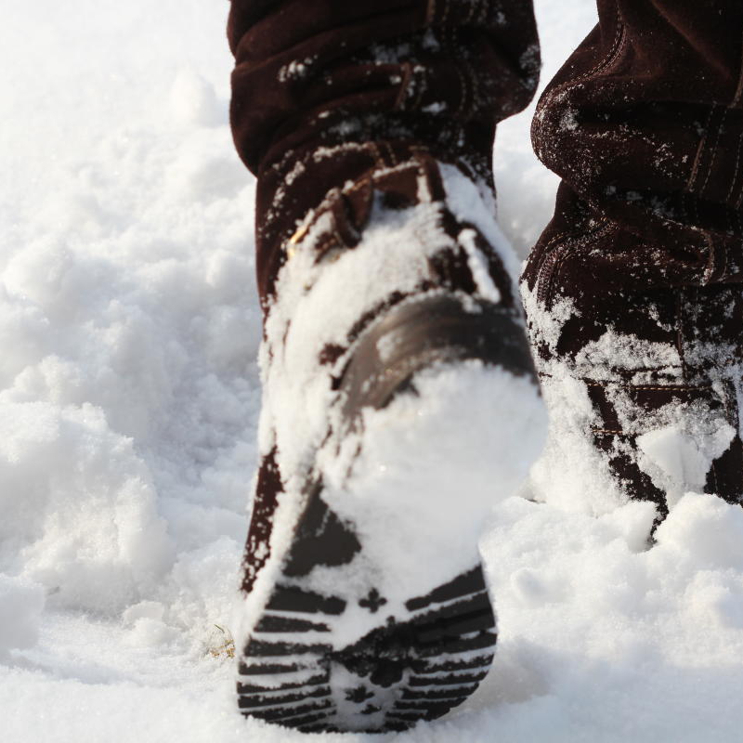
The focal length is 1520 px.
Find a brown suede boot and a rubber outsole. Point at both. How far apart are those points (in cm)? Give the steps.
Brown suede boot: pixel (384, 450), depth ≈ 55.1 cm
Rubber outsole: pixel (368, 664), depth ≈ 63.3 cm
Offset in the image plane ≈ 9.4 cm
Depth offset = 63.3 − 55.1 = 8.2 cm
Straight-line distance = √(offset in the image plane² + depth offset²) = √(9.4² + 8.2²) = 12.5 cm
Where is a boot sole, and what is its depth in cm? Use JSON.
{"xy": [340, 626], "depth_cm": 61.3}
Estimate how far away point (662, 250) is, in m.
0.82
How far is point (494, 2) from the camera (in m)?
0.64
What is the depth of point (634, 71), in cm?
81.0
